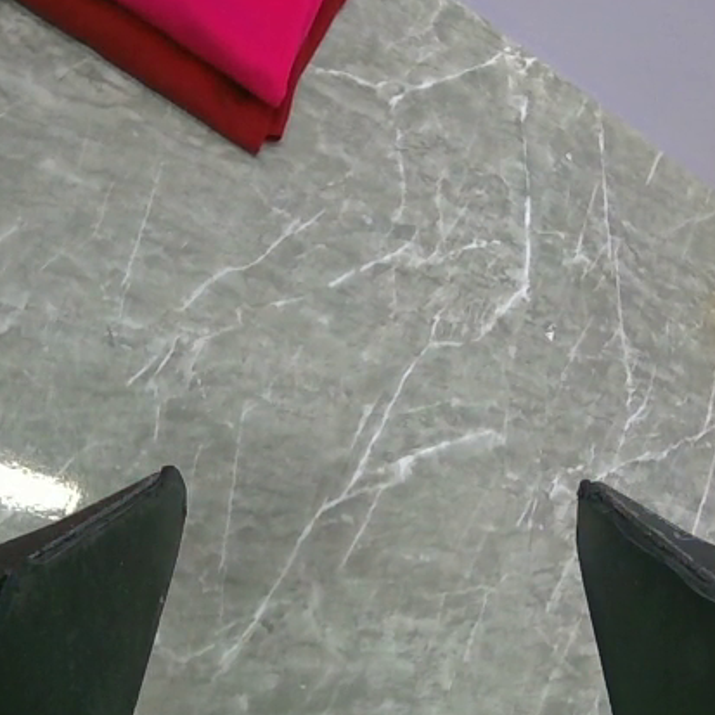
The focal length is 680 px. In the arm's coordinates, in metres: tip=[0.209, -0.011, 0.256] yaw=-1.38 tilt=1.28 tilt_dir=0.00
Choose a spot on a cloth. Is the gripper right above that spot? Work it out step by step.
Cloth: pixel (248, 33)
Where the gripper would land: (145, 579)
Gap right in the image ≈ 0.006 m
Gap up in the image ≈ 0.326 m
Image right, in the arm's axes = (cos(yaw), sin(yaw)) = (cos(-1.38), sin(-1.38)) = (0.190, -0.982)
Image up, in the arm's axes = (-sin(yaw), cos(yaw)) = (0.982, 0.190)
Move = gap right × image right + gap up × image up = 0.006 × (0.190, -0.982) + 0.326 × (0.982, 0.190) = (0.321, 0.056) m
Target = tip + move = (0.209, -0.011) + (0.321, 0.056) = (0.530, 0.045) m
Length of the move = √(0.321² + 0.056²) = 0.326 m
Lined up (within 0.02 m)? 0.326 ≥ 0.02, so no
